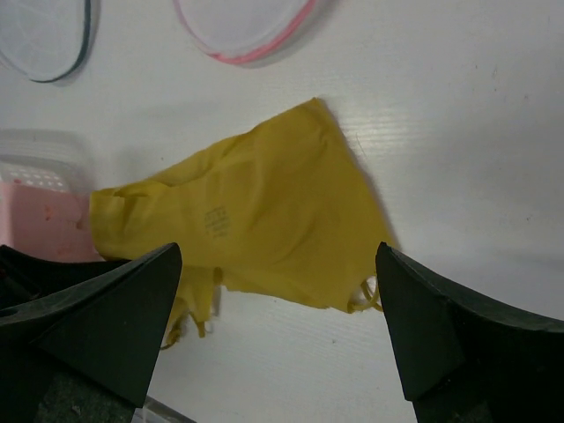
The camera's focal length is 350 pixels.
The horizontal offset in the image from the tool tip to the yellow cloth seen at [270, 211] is 1 cm to the left.
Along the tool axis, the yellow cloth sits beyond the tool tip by 8 cm.
